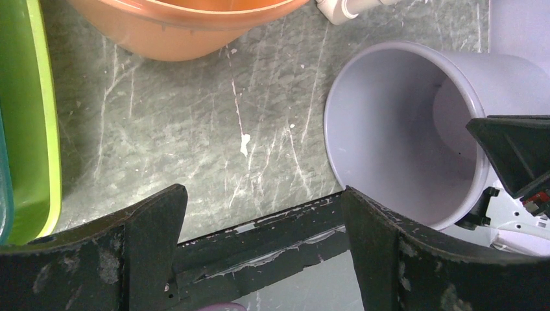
Operator: Measuring x from the photo's centre, increasing to the left, is the bucket seen at (411, 91)'s horizontal error positive or negative?
Robot: negative
Operator: A person stands in front of the camera, facing it. Which of their hands, right or left, is farther from the bucket seen at (411, 91)?
Robot: right
